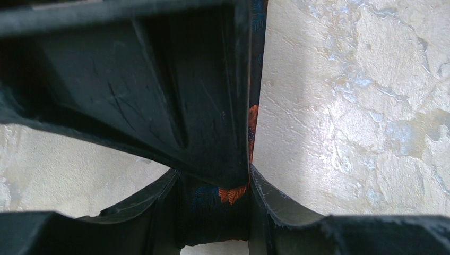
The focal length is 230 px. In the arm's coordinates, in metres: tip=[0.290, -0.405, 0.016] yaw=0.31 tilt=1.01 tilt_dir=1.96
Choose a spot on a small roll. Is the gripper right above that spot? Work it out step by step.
Small roll: at (215, 212)
Going straight down, the gripper lands at: (216, 166)
Gap right in the image: about 0.004 m
Gap up in the image: about -0.022 m
Image right, in the arm's axes = (cos(yaw), sin(yaw)) = (cos(0.31), sin(0.31)) = (0.952, 0.305)
Image up, in the arm's axes = (-sin(yaw), cos(yaw)) = (-0.305, 0.952)
Move = gap right * image right + gap up * image up = 0.004 * (0.952, 0.305) + (-0.022) * (-0.305, 0.952) = (0.011, -0.020) m
New position = tip + move = (0.290, -0.405) + (0.011, -0.020) = (0.301, -0.425) m
Length of the move = sqrt(0.011^2 + (-0.020)^2) = 0.023 m
Lined up (within 0.02 m)? 0.023 >= 0.02, so no
